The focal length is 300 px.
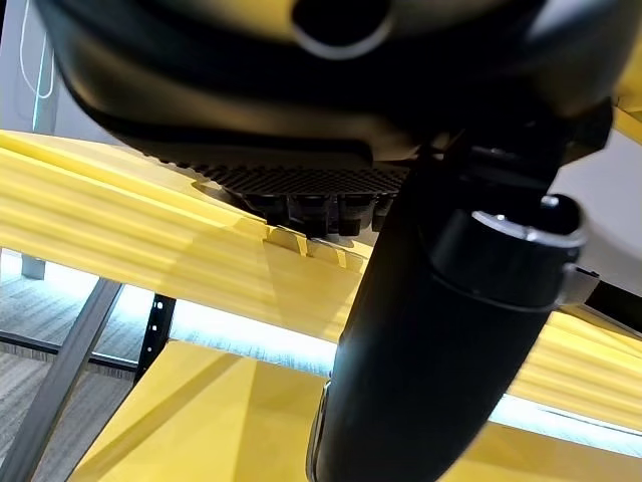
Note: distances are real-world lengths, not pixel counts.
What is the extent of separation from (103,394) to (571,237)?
914mm

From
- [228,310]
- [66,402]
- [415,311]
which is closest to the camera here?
[415,311]

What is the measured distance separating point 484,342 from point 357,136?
0.161 feet

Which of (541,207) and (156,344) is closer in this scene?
(541,207)

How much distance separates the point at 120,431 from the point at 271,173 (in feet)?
1.770

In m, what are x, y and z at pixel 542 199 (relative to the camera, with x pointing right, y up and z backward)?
(0.040, 0.010, -0.058)

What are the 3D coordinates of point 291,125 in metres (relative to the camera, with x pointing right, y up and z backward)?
(-0.008, 0.023, -0.055)

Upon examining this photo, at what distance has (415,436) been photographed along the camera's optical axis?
0.074 metres

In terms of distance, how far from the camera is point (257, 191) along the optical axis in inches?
3.36

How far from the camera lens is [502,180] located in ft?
0.186

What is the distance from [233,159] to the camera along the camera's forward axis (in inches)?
2.50

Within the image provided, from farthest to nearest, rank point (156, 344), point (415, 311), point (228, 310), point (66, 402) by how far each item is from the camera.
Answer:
point (156, 344), point (66, 402), point (228, 310), point (415, 311)

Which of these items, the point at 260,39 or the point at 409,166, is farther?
the point at 409,166

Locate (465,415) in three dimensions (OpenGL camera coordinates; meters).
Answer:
(0.030, -0.037, -0.070)

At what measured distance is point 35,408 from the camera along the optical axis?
328 mm

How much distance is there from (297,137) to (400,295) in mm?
39

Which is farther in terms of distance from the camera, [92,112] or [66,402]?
[66,402]

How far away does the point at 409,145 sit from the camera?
61 millimetres

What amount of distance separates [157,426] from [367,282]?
0.534 meters

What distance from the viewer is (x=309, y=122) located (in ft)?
0.178

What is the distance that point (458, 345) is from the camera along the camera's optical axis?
0.210 ft

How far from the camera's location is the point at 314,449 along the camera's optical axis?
0.323 feet

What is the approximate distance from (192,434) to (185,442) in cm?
1.6
